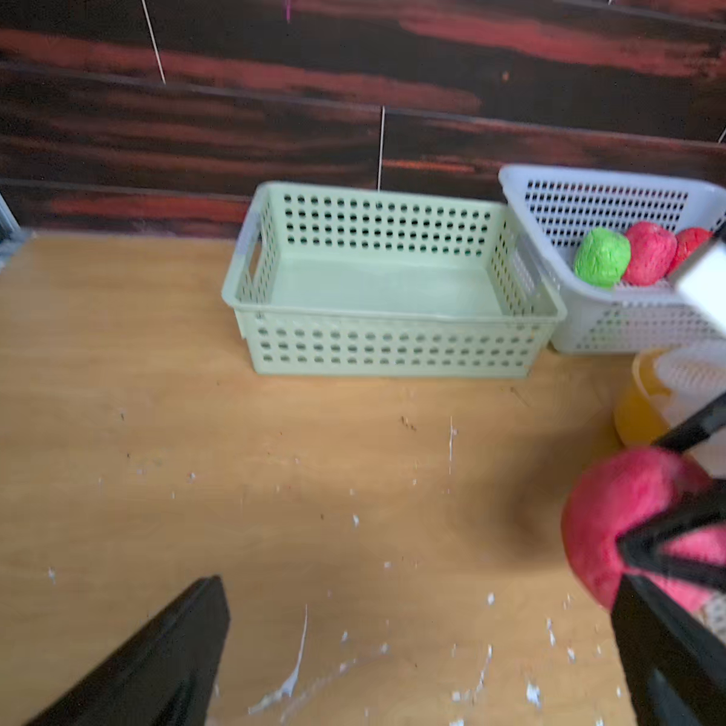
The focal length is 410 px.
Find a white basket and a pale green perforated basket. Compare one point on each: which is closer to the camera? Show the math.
White basket: pixel (630, 319), depth ~ 39.1 cm
Pale green perforated basket: pixel (376, 283), depth ~ 48.1 cm
Compare the depths: 39.1 < 48.1
Answer: white basket
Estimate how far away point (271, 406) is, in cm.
35.2
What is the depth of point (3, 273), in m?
0.41
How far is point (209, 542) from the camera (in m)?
0.28
